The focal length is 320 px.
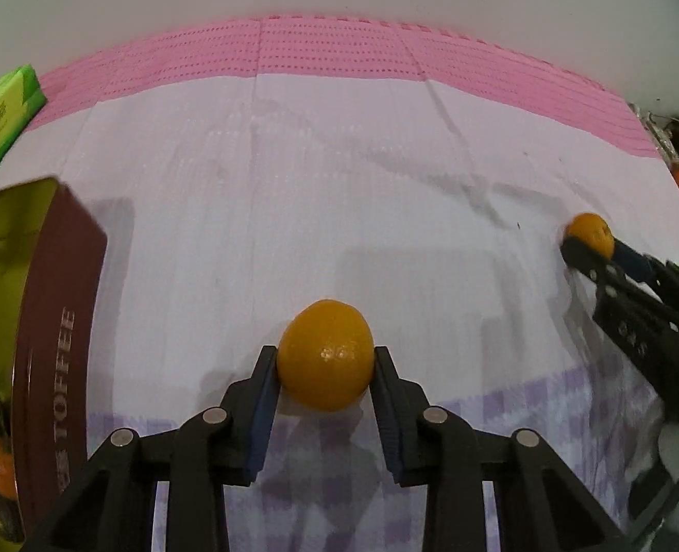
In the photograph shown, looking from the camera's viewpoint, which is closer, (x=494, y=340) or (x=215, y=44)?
(x=494, y=340)

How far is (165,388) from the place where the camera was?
4.60 inches

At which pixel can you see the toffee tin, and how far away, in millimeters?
(60, 337), 97 millimeters

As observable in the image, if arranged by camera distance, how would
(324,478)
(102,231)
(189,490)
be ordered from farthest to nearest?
(102,231)
(324,478)
(189,490)

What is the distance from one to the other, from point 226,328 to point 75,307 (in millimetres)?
78

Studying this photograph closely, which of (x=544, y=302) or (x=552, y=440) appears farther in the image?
(x=544, y=302)

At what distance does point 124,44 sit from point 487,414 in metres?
0.49

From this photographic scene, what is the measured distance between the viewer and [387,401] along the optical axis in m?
0.09

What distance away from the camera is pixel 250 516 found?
99 millimetres

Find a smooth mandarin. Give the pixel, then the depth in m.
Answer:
(325,362), 0.103 m

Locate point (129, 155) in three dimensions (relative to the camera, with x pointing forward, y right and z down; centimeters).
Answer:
(16.8, -14.1, -8.1)

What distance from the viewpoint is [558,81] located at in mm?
296

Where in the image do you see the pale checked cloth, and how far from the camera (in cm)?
[327, 181], 17.2 cm

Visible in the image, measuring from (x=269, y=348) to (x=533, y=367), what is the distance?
13.1 cm

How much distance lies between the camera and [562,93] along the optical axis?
285mm

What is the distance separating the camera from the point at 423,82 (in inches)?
9.04

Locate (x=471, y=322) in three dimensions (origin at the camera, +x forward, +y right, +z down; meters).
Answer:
(0.146, 0.065, 0.023)

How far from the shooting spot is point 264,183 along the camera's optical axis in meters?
0.17

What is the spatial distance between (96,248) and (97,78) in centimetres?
24.7

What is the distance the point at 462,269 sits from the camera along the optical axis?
158mm
